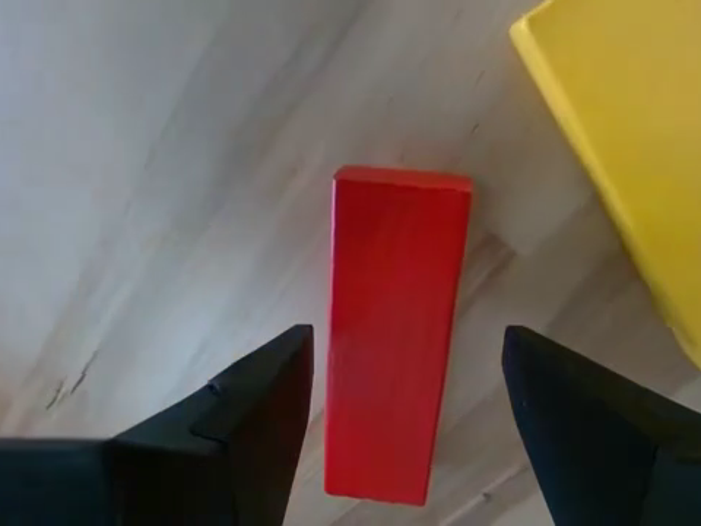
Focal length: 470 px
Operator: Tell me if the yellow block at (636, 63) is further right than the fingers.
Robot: Yes.
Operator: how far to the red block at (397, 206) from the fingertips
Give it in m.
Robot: 0.034 meters.
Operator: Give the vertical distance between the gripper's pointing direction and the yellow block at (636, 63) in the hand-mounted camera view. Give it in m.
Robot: Up: 0.061 meters.
